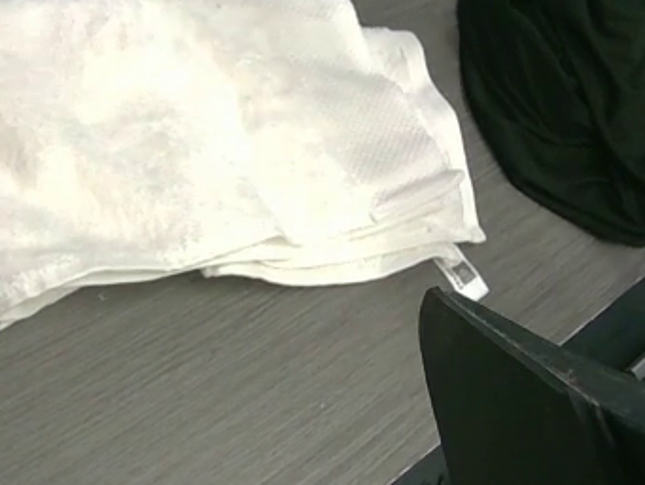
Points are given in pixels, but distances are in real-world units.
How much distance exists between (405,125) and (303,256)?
0.137 metres

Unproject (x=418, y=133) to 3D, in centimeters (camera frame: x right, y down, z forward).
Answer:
(6.6, -7.6, 52.8)

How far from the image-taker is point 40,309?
1.272ft

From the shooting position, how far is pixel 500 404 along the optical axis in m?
0.113

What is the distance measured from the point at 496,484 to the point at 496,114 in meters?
0.518

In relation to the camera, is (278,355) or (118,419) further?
(278,355)

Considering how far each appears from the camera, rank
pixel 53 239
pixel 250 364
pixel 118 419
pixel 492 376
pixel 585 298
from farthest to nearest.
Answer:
pixel 585 298 → pixel 250 364 → pixel 118 419 → pixel 53 239 → pixel 492 376

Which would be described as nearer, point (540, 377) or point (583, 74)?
point (540, 377)

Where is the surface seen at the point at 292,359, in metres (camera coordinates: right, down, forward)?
(-0.019, 0.069, 0.449)

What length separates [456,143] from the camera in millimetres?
544

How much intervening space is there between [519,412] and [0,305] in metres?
0.287

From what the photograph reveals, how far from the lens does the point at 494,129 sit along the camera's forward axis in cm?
60.1

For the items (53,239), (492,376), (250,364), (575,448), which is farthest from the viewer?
(250,364)

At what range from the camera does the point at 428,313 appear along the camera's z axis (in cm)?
15.0

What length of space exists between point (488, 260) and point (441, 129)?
10.0 cm

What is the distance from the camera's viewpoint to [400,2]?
630mm

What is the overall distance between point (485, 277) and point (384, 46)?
0.184 m

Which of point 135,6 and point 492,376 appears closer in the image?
point 492,376

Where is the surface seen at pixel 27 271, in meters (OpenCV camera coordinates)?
(-0.140, 0.014, 0.339)

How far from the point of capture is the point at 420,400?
0.480 metres

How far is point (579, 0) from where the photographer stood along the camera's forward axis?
597 millimetres

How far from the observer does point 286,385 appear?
1.443 feet

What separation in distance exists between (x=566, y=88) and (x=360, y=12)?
170mm
